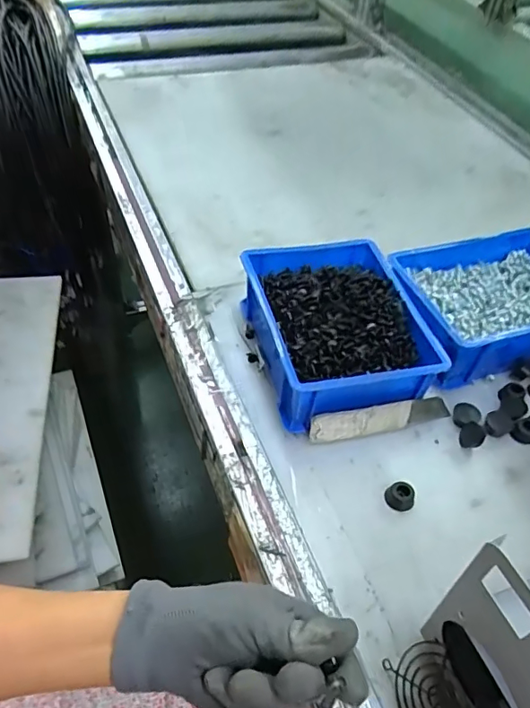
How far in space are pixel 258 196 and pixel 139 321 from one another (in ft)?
2.92

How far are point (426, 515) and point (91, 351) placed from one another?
45.52 inches

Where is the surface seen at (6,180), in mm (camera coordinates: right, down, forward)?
(-539, -336, 1152)

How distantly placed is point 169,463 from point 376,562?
95.8cm

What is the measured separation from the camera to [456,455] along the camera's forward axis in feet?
1.53

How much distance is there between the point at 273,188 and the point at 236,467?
0.46 metres

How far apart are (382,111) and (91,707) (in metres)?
0.94

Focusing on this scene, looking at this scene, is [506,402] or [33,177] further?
[33,177]

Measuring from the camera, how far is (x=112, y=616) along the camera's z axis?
0.903 ft

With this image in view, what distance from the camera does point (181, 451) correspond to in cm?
127.5

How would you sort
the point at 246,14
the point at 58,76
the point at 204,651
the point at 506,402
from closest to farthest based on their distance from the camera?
the point at 204,651 → the point at 506,402 → the point at 58,76 → the point at 246,14

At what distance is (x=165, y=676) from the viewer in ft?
0.85

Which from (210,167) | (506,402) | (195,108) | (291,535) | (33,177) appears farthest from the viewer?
(33,177)

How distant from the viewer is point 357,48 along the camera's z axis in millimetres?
1223

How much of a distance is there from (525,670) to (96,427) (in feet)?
4.70

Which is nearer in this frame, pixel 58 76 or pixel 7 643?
pixel 7 643

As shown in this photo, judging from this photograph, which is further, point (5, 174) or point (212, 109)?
point (5, 174)

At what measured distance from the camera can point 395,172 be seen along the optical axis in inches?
31.87

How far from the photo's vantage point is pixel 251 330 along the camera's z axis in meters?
0.56

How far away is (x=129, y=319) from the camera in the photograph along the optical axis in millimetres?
1562

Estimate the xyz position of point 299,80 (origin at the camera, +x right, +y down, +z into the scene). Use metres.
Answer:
(0.053, -0.439, 0.997)

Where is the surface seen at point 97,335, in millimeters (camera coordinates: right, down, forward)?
(-438, -30, 1361)

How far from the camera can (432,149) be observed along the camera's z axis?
0.86 metres
